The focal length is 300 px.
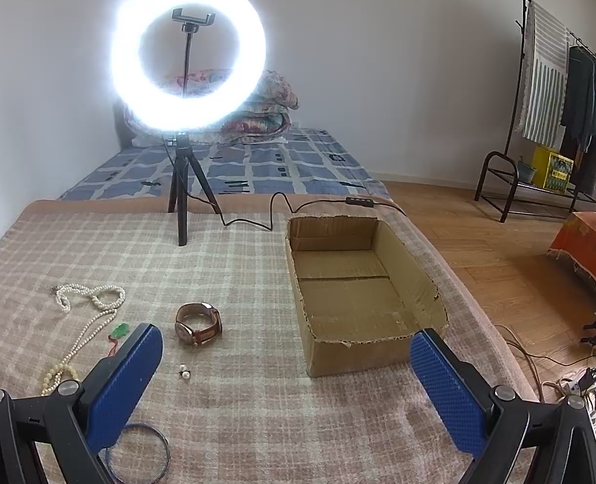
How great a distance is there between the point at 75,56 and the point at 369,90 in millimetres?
1532

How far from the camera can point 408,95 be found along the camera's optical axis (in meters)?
1.626

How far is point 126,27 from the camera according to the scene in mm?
337

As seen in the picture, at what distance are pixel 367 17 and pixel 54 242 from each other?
1.823 m

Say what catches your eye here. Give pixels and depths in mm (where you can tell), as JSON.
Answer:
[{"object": "blue bangle", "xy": [145, 460]}, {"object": "open cardboard box", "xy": [359, 290], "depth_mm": 436}, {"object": "lit ring light", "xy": [189, 56]}, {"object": "brown watch", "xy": [199, 324], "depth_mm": 360}]

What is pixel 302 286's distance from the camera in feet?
1.423

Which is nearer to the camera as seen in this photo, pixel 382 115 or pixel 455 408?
pixel 455 408

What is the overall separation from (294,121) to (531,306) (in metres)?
1.549

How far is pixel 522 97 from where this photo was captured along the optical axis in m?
1.332

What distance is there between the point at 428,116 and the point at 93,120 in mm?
1854

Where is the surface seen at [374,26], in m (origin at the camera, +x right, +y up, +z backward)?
(0.465, 1.254, -1.386)

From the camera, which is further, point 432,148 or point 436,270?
point 432,148

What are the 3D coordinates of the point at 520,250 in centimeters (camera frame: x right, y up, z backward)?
(118.2, -4.7, -127.5)

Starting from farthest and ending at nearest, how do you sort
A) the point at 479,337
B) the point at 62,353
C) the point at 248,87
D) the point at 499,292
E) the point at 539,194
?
the point at 539,194 > the point at 499,292 > the point at 248,87 > the point at 479,337 > the point at 62,353

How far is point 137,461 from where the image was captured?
193 millimetres

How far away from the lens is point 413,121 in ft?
5.634

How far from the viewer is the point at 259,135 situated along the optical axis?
1.226m

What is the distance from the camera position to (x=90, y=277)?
1.314 feet
